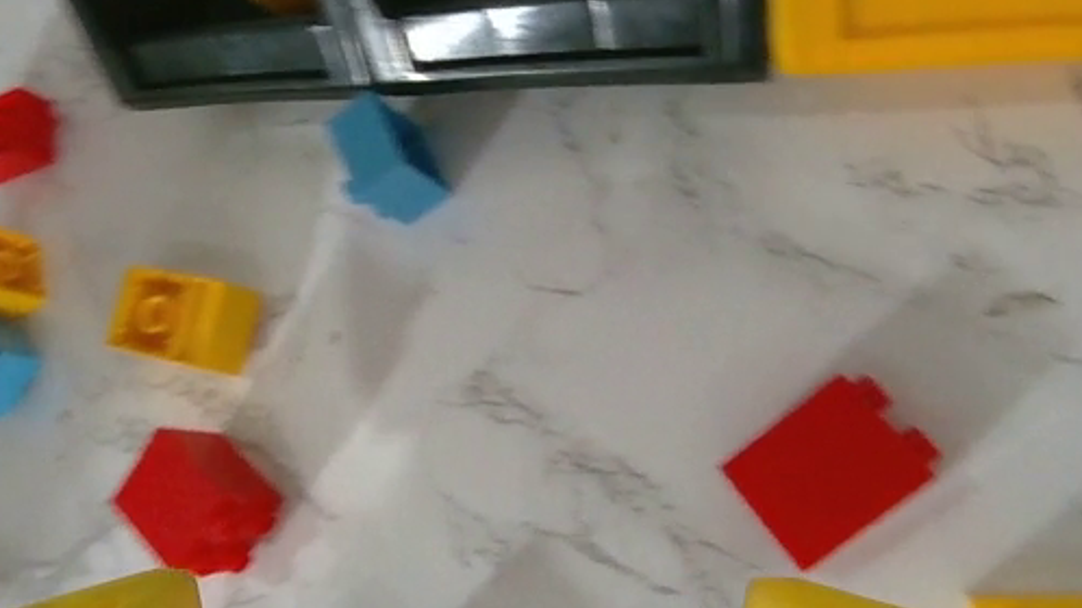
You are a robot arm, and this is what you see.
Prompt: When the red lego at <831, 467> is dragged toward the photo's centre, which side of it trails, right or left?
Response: right

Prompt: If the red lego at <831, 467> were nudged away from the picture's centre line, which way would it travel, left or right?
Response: right

